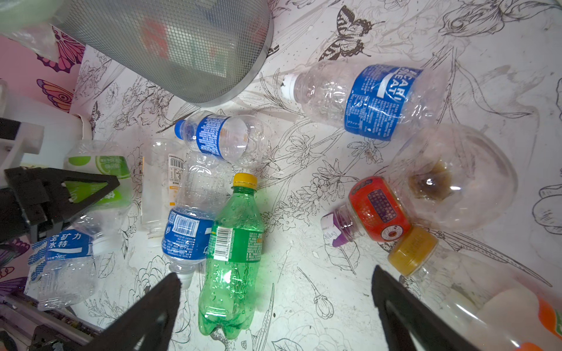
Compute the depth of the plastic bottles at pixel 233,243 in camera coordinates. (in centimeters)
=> Roughly 20.8 centimetres.
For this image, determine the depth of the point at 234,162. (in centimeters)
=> The depth is 25.2 centimetres.
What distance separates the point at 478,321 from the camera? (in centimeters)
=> 16.6 centimetres from the camera.
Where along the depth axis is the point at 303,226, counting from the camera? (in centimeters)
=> Its depth is about 23.9 centimetres.
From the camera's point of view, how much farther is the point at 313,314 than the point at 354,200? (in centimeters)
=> Around 3.9 centimetres, I think.
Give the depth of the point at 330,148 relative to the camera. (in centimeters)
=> 24.6 centimetres.
